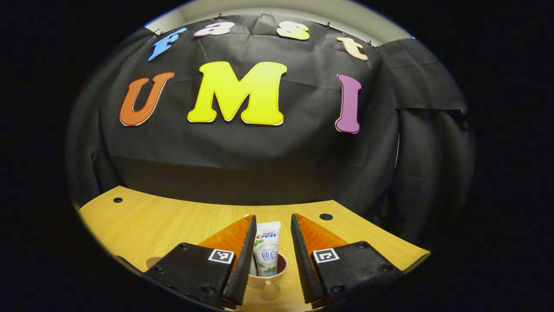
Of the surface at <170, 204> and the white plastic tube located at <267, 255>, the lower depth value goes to the white plastic tube located at <267, 255>.
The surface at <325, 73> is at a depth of 50.0 centimetres.
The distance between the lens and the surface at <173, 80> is 35.2 centimetres.
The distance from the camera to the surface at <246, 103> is 44.7 centimetres.
